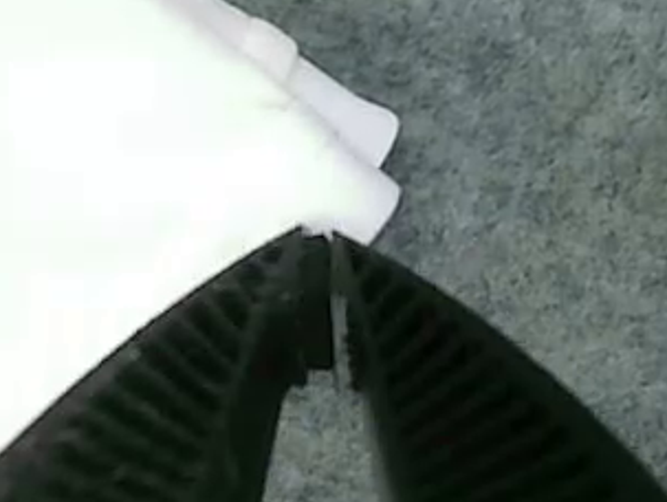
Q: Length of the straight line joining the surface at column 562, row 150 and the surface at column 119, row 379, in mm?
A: 85
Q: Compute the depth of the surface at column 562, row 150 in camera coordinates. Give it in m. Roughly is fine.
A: 0.16
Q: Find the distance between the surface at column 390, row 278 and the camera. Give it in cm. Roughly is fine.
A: 12
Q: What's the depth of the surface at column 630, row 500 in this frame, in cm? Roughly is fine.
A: 9
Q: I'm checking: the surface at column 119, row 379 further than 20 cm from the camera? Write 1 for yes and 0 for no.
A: 0
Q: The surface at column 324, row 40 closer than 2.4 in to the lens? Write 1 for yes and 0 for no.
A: 0
